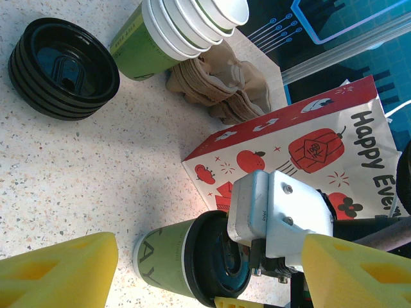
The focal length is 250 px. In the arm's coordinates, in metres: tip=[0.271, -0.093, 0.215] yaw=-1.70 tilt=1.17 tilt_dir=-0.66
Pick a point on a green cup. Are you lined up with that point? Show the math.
Green cup: pixel (161, 260)
Going straight down, the gripper lands at: (26, 257)
Gap right in the image ≈ 0.097 m
Gap up in the image ≈ 0.000 m
Image right, in the arm's axes = (cos(yaw), sin(yaw)) = (cos(-1.70), sin(-1.70)) = (-0.129, -0.992)
Image up, in the arm's axes = (-sin(yaw), cos(yaw)) = (0.992, -0.129)
Move = gap right * image right + gap up * image up = 0.097 * (-0.129, -0.992) + 0.000 * (0.992, -0.129) = (-0.013, -0.096) m
New position = tip + move = (0.271, -0.093) + (-0.013, -0.096) = (0.258, -0.189) m
Length of the move = sqrt((-0.013)^2 + (-0.096)^2) = 0.097 m
Lined up (within 0.02 m)? 0.097 >= 0.02, so no
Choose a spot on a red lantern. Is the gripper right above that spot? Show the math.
Red lantern: pixel (315, 149)
Going straight down, the gripper lands at: (26, 257)
Gap right in the image ≈ 0.199 m
Gap up in the image ≈ 0.119 m
Image right, in the arm's axes = (cos(yaw), sin(yaw)) = (cos(-1.70), sin(-1.70)) = (-0.129, -0.992)
Image up, in the arm's axes = (-sin(yaw), cos(yaw)) = (0.992, -0.129)
Move = gap right * image right + gap up * image up = 0.199 * (-0.129, -0.992) + 0.119 * (0.992, -0.129) = (0.092, -0.213) m
New position = tip + move = (0.271, -0.093) + (0.092, -0.213) = (0.363, -0.306) m
Length of the move = sqrt(0.092^2 + (-0.213)^2) = 0.232 m
Lined up (within 0.02 m)? 0.232 >= 0.02, so no
